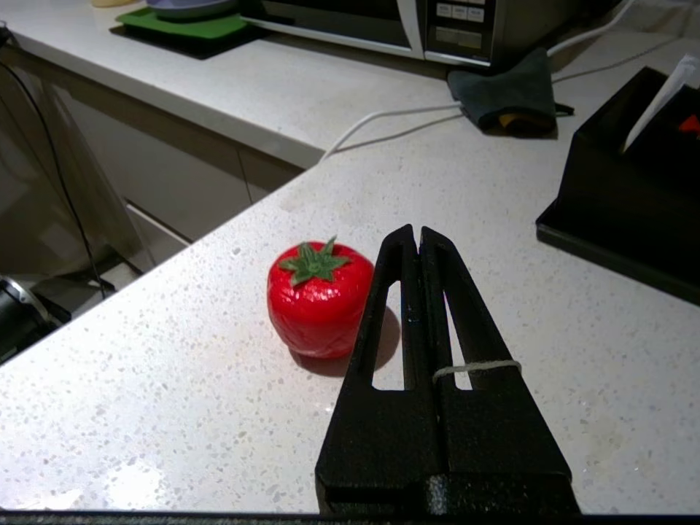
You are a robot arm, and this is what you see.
The surface at (64,154) appears at a camera distance of 134.1 cm.
From the viewpoint of this photo, the surface at (505,151) is 49.8 cm away.
Weighing the surface at (66,368) against the surface at (350,60) for camera distance, the nearer is the surface at (66,368).
